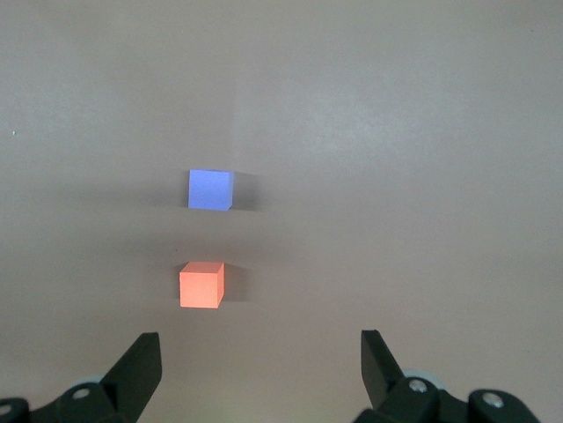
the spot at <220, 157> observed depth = 575 millimeters
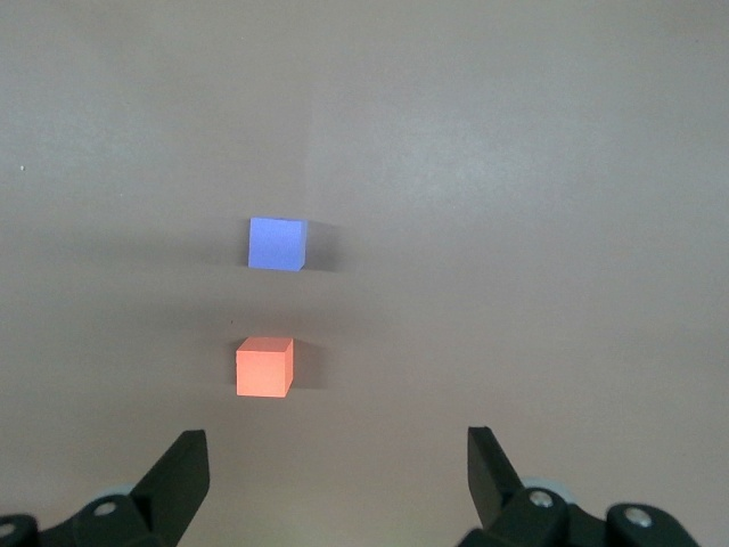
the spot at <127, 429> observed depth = 637 millimeters
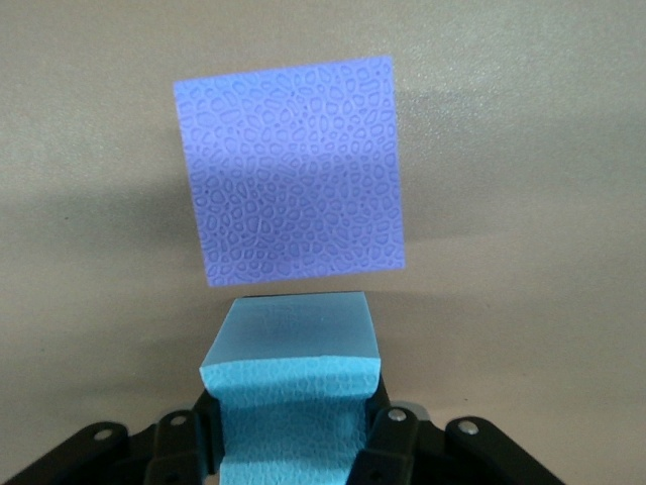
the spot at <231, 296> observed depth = 179 millimeters
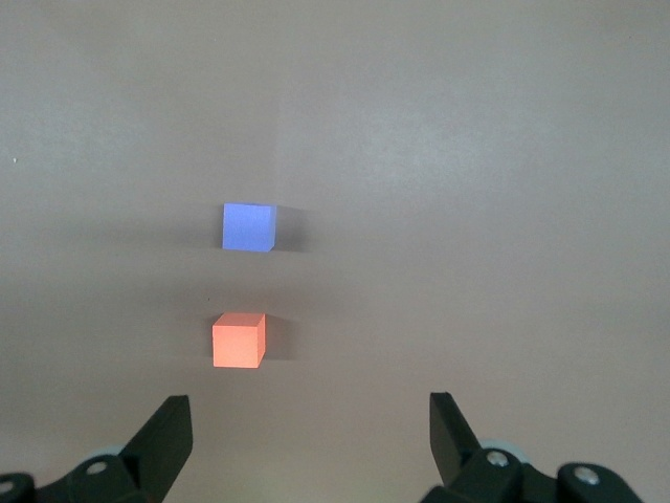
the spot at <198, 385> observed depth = 631 millimeters
